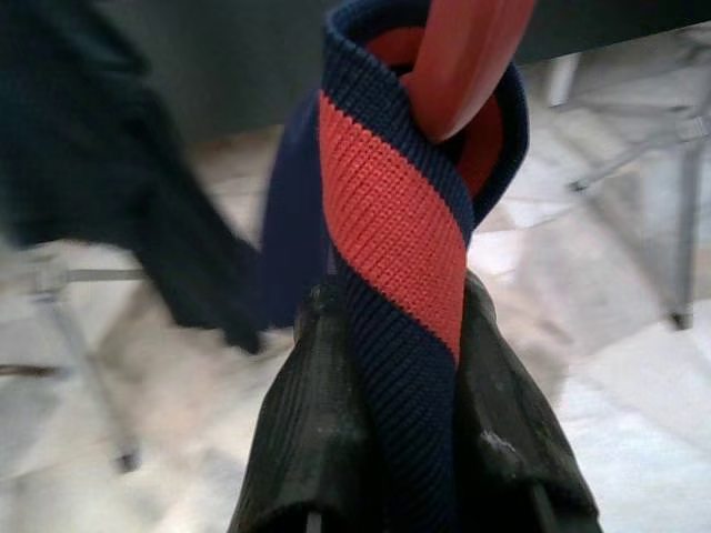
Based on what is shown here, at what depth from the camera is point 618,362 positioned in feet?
2.73

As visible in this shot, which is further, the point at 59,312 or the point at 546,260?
the point at 546,260

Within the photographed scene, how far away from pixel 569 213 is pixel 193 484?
968 mm

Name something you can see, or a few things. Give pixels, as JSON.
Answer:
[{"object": "red hanger", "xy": [467, 50]}]

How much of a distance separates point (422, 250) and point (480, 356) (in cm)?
1.8

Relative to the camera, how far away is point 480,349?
2.48 inches

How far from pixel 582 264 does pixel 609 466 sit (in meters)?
0.41

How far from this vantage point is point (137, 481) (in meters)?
0.77

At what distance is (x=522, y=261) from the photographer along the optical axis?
3.201 ft

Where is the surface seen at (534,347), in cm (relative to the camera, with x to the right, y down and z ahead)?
(33.6, 16.3, 85.8)

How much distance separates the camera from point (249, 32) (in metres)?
0.84

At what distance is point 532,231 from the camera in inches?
40.38

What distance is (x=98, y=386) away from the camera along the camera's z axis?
0.75 m

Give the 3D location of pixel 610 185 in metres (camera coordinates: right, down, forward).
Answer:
(0.617, -0.189, 1.100)

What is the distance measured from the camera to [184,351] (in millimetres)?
894

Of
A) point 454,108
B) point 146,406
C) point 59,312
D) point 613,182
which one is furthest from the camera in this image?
point 613,182

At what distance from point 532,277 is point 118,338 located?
34.54 inches

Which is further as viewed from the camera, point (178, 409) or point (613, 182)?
point (613, 182)
